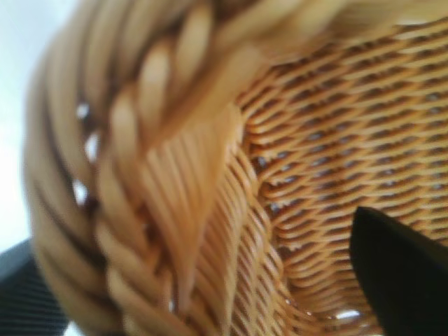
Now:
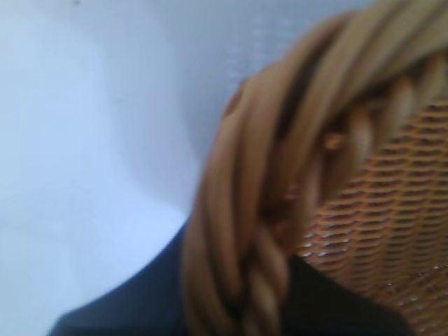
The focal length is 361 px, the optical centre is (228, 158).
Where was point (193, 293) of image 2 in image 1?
on the gripper
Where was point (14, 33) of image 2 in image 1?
out of view
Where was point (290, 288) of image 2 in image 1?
on the gripper
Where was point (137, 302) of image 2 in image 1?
on the gripper
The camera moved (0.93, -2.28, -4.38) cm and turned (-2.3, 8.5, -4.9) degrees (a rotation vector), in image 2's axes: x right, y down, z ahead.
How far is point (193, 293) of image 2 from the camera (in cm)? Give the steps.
Same point in image 1: it moves with the camera, so can't triangulate
Depth ≈ 7.2 cm
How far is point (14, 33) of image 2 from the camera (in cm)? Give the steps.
Same point in image 1: out of view, so can't triangulate
Depth ≈ 14.0 cm
